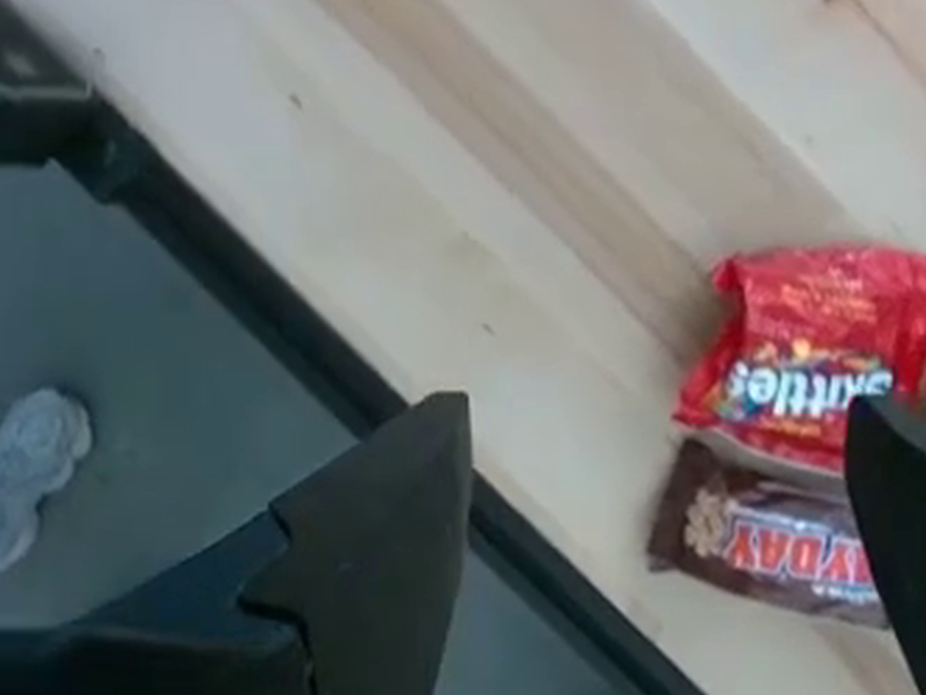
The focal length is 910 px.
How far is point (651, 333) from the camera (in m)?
0.285
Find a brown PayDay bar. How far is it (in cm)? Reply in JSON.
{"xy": [754, 534], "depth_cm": 26.7}
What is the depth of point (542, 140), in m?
0.279
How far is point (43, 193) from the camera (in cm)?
113.7
